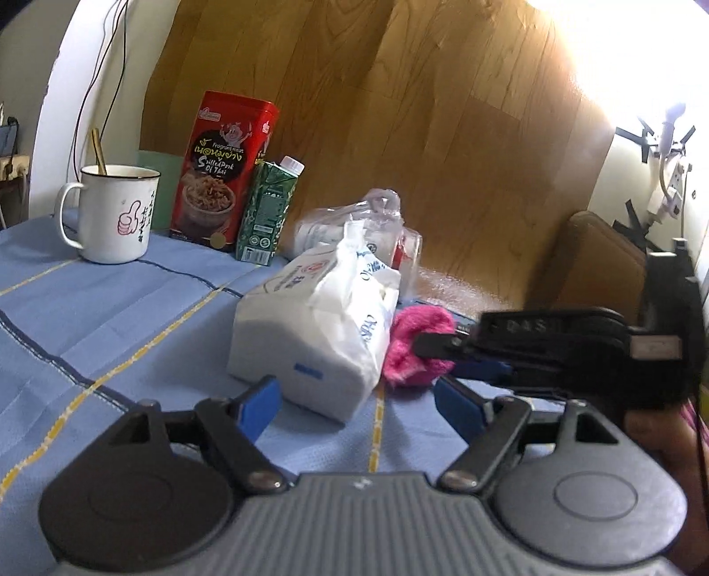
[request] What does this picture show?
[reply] A black gripper with blue tips reaches over a blue, denim-like surface holding a mug, some packaged goods and a white package.
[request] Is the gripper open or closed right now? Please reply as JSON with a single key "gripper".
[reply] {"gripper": "open"}
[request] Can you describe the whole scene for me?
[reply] A white mug, a red package with a bowl of food pictured on it, and a green carton stand towards the back of a blue surface with yellow stitch-like lines. Nearer the middle are a white plastic package and something bright pink, with a wooden panel behind them. A black gripper with blue tips fills the foreground, and a hand holding a black device is at the right.
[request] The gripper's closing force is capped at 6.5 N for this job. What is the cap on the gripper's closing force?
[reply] The closing force is capped at 6.5 N.
[request] In the actual world, the point at column 115, row 126 is how far from the green carton @ column 266, row 208?
[reply] 14.3 inches
[request] I'm trying to figure out if the spot @ column 224, row 171 or the point at column 117, row 441 is closer to the camera. Which?
[reply] The point at column 117, row 441
[request] Does the white enamel mug @ column 113, row 213 or the green carton @ column 266, row 208 sit farther from the camera?
[reply] The green carton
